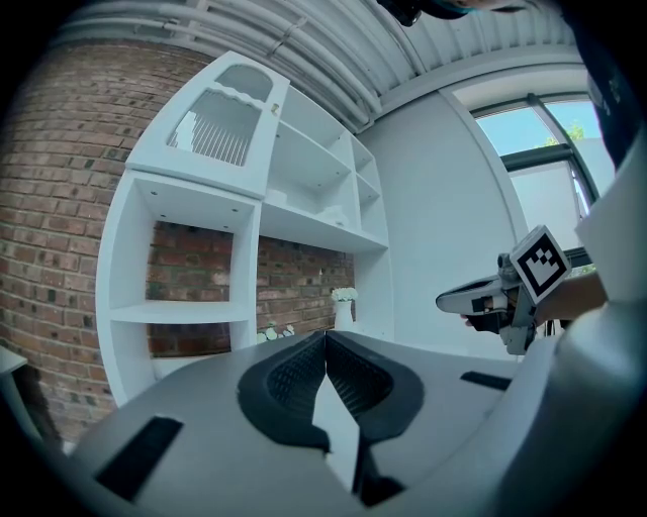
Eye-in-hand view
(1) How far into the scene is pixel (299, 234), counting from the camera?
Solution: About 22.3 in
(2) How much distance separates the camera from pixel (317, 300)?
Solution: About 31.7 in
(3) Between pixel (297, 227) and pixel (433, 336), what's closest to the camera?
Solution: Pixel (297, 227)
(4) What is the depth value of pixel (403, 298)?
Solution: About 38.3 in
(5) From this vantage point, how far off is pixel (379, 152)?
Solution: About 46.6 in
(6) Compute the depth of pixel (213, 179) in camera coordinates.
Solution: About 9.4 in
